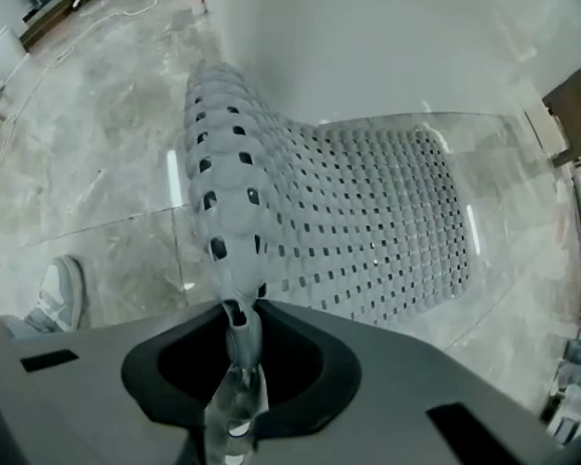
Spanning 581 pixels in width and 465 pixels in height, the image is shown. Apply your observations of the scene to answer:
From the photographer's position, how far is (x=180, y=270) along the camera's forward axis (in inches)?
10.39

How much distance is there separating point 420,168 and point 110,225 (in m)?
0.60

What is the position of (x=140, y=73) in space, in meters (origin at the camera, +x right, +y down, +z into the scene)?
(-0.382, -0.420, 0.275)

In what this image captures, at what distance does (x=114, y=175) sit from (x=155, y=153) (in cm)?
10.3

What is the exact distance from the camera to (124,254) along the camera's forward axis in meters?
0.25

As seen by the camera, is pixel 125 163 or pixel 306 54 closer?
pixel 306 54

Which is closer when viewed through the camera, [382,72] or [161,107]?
[382,72]

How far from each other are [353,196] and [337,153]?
7.9 centimetres

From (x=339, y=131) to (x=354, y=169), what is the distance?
90 millimetres

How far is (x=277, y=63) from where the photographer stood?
186 millimetres

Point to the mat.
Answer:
(352, 214)

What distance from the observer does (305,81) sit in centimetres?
22.0

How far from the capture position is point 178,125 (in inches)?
11.14

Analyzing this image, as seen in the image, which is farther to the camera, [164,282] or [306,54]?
[164,282]

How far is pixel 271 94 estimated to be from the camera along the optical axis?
235 millimetres

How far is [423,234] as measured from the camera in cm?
33.7

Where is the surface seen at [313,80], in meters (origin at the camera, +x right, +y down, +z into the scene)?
(0.043, -0.220, 0.221)

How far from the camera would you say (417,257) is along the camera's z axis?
0.33 meters
